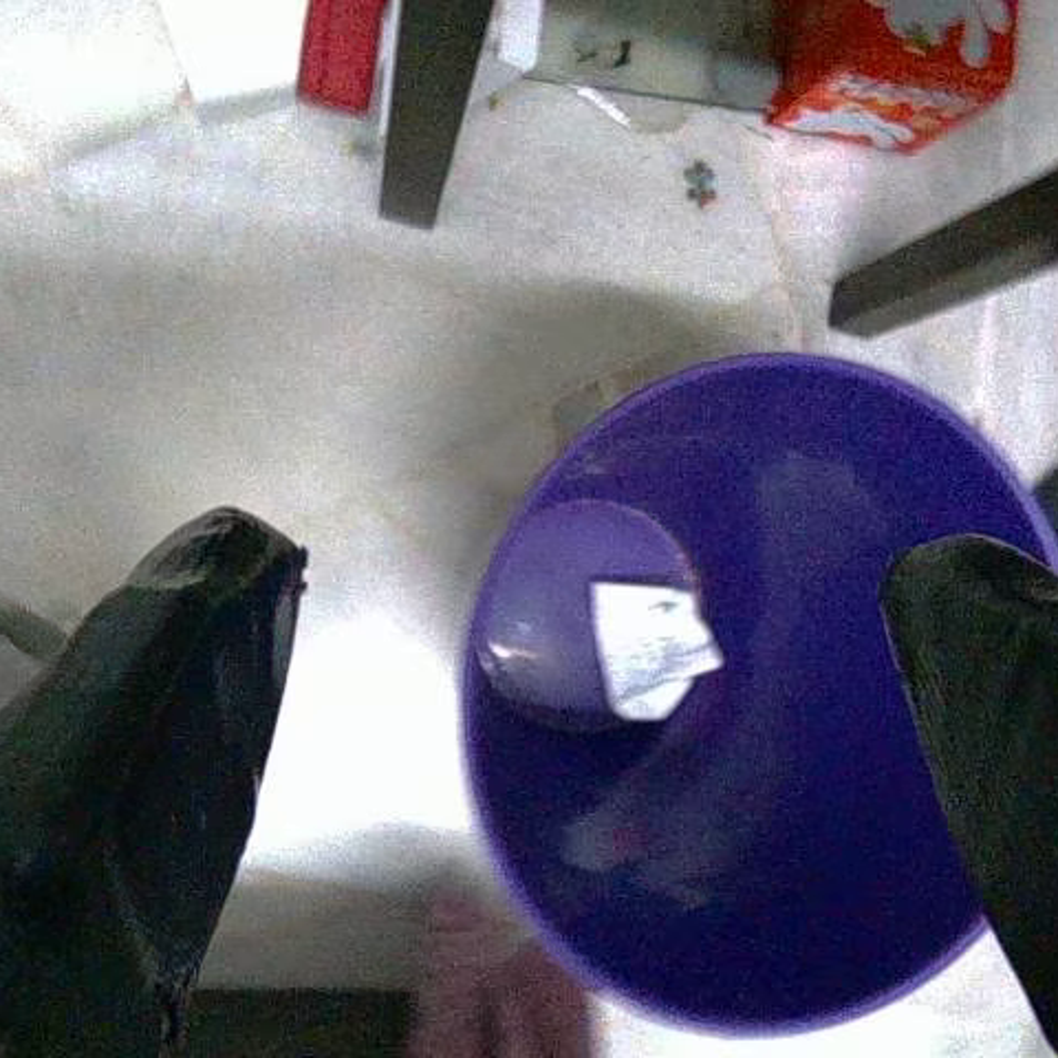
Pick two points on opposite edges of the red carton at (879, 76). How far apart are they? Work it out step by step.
Real size: about 13.9 cm
Edge pixels: (781, 76), (1015, 76)
Size in pixels = 1015 - 781 = 234 px
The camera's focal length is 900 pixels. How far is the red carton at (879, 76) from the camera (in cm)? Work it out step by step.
Depth = focal length * real size / size in pixels = 900 * 13.9 / 234 = 53.5 cm
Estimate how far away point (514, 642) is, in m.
0.590
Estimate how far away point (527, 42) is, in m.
0.547
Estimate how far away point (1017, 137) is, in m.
0.659
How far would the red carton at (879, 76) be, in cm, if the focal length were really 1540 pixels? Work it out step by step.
Depth = focal length * real size / size in pixels = 1540 * 13.9 / 234 = 91.5 cm
